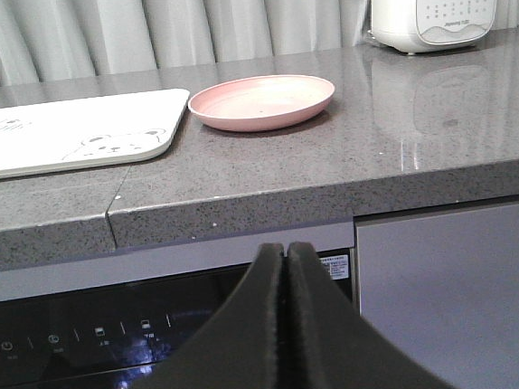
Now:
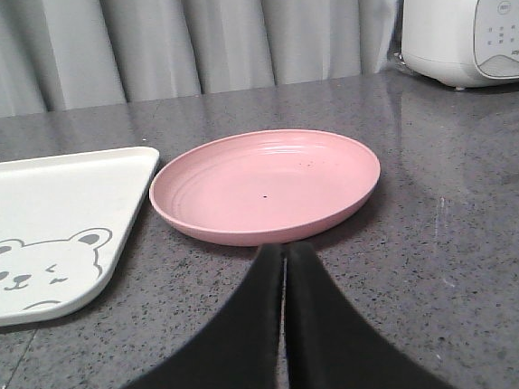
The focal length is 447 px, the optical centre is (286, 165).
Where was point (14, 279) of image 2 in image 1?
[111, 149]
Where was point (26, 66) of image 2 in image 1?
[82, 40]
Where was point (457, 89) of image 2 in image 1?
[409, 54]
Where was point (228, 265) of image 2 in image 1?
[238, 140]
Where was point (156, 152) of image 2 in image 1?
[188, 92]
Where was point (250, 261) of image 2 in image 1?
[250, 138]
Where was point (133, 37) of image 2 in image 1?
[163, 18]
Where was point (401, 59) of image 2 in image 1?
[372, 34]
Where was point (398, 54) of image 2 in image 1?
[370, 31]
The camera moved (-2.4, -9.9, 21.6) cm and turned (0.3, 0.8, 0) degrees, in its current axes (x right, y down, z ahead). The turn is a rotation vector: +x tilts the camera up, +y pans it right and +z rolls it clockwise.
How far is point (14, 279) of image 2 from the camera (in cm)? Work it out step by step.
Same point in image 1: (111, 149)
Lens distortion: small
Corrected for the turn = (111, 149) rotated by (-0.3, -0.8, 0) degrees = (104, 151)
Shift in y = 151 − 279 = -128 px
Pixels from centre = 151 − 165 = -14 px
Depth = (focal length × move down − pixels from centre × move ahead) ÷ shift = (447 × (-9.9) − (-14) × 21.6) ÷ (-128) = (-4425.3 − (-302.4)) ÷ (-128) = -4122.9 ÷ (-128) = 32.2 cm
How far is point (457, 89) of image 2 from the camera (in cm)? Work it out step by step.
Same point in image 1: (409, 54)
Lens distortion: small
Corrected for the turn = (409, 54) rotated by (-0.3, -0.8, 0) degrees = (402, 57)
Shift in x = 402 − 457 = -55 px
Pixels from centre = 402 − 286 = 116 px
Depth = (focal length × move right − pixels from centre × move ahead) ÷ shift = (447 × (-2.4) − 116 × 21.6) ÷ (-55) = (-1072.8 − 2505.6) ÷ (-55) = -3578.4 ÷ (-55) = 65.1 cm
